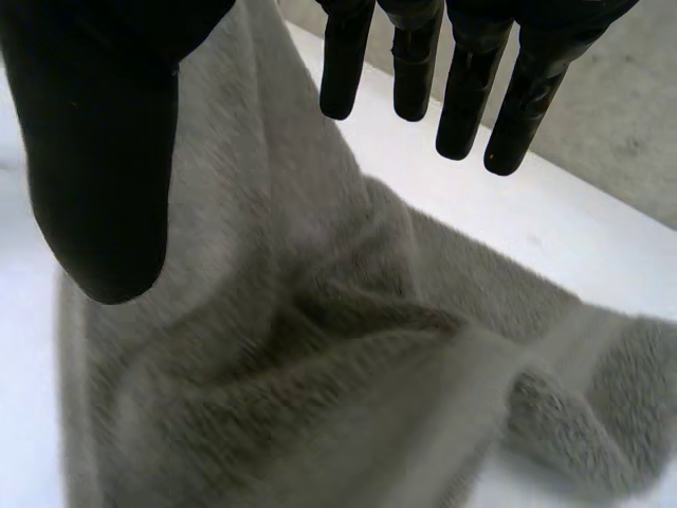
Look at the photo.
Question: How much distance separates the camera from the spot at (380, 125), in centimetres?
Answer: That's 60.0 centimetres.

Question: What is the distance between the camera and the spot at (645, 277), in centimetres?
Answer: Its depth is about 47.4 centimetres.

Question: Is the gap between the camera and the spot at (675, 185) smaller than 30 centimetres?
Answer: No

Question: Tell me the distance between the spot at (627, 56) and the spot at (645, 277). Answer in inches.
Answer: 12.6 inches or so.

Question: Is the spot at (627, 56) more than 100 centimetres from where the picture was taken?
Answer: No

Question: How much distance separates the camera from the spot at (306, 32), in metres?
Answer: Maybe 0.872 metres.

